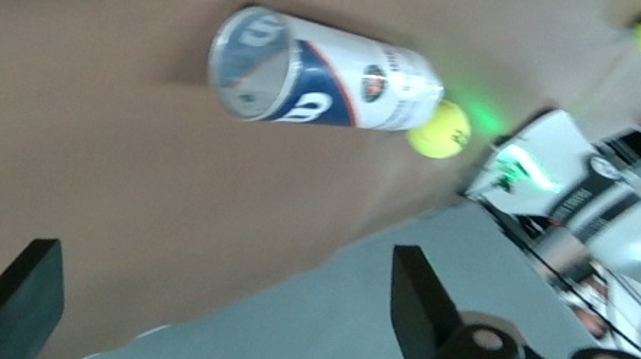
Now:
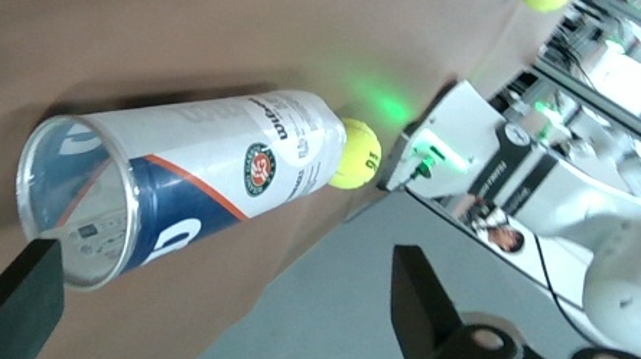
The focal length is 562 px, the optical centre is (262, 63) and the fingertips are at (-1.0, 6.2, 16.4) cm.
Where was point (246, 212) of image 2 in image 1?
[356, 114]
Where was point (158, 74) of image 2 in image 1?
[317, 2]
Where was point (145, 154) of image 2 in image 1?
[305, 40]
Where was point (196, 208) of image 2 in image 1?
[328, 87]
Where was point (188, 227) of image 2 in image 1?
[320, 99]
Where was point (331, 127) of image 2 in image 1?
[430, 81]
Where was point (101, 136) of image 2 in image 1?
[281, 23]
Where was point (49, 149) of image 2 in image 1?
[239, 34]
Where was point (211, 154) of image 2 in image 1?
[345, 57]
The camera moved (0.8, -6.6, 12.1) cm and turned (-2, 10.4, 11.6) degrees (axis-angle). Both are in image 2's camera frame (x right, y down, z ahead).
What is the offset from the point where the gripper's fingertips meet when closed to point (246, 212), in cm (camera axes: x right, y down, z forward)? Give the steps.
Match in image 1: (356, 114)
Lens distortion: small
With the camera's turn undone = (356, 114) rotated by (2, -10.4, -11.6) degrees = (260, 84)
Shift in y = 84 - 212 = -128 px
Pixels from centre = 84 - 63 = 21 px
Depth = (focal length * move down - pixels from centre * move ahead) / shift = (562 * (-6.6) - 21 * 12.1) / (-128) = (-3709.2 - 254.1) / (-128) = -3963.3 / (-128) = 31.0 cm
Right of the camera = (x - centre x) * depth / focal length = (246 - 262) * 31.0 / 562 = -0.9 cm
Down from the camera = (y - centre y) * depth / focal length = (212 - 63) * 31.0 / 562 = 8.2 cm
From the fingertips = (right, down, depth) - fingertips = (-0.9, 8.2, 31.0) - (-1.0, 6.2, 16.4) = (0.1, 2.0, 14.6) cm
Is that point where the fingertips would close? no
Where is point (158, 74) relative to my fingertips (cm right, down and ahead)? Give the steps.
Match in image 1: (317, 2)
Lens distortion: small
With the camera's turn undone = (317, 2) rotated by (2, -10.4, -11.6) degrees = (200, -17)
Shift in y = -17 - 74 = -91 px
Pixels from centre = -17 - 63 = -80 px
Depth = (focal length * move down - pixels from centre * move ahead) / shift = (562 * (-6.6) - (-80) * 12.1) / (-91) = (-3709.2 - (-968)) / (-91) = -2741.2 / (-91) = 30.1 cm
Right of the camera = (x - centre x) * depth / focal length = (158 - 262) * 30.1 / 562 = -5.6 cm
Down from the camera = (y - centre y) * depth / focal length = (74 - 63) * 30.1 / 562 = 0.6 cm
From the fingertips = (right, down, depth) - fingertips = (-5.6, 0.6, 30.1) - (-1.0, 6.2, 16.4) = (-4.6, -5.6, 13.7) cm
Is that point where the fingertips would close? no
